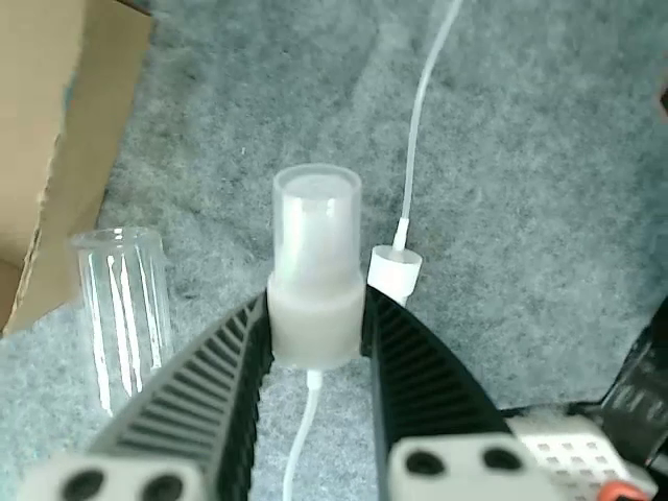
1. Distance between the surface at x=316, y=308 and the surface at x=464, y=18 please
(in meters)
My estimate is 0.146m.
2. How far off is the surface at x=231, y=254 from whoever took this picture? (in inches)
Roughly 9.2in from the viewpoint.
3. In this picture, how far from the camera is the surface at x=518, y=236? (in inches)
It's 8.3in away.
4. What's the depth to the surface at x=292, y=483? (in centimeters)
Roughly 26.2cm.
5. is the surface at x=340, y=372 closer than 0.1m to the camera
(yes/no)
No
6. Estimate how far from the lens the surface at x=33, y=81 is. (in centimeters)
Estimated at 23.3cm.
